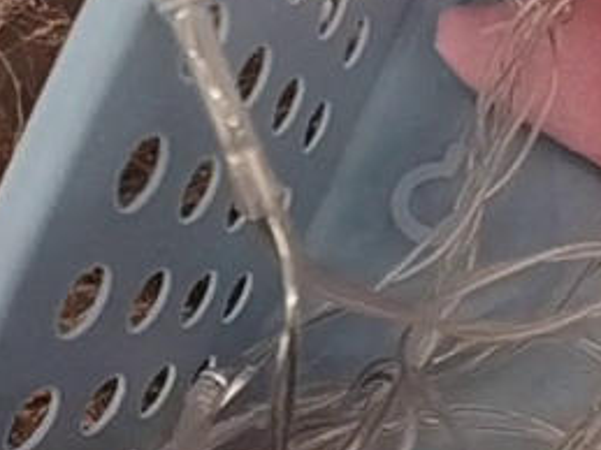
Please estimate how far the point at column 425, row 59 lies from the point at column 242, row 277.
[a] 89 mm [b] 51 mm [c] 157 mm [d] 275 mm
[b] 51 mm

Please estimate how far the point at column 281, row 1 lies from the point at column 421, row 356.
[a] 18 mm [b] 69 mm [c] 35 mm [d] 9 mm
[b] 69 mm

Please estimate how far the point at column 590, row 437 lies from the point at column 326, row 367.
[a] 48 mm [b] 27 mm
[a] 48 mm

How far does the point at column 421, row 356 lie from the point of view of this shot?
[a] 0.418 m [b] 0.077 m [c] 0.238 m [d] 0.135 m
[d] 0.135 m

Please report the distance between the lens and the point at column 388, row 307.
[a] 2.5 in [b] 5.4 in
[b] 5.4 in

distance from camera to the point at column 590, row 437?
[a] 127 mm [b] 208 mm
[a] 127 mm

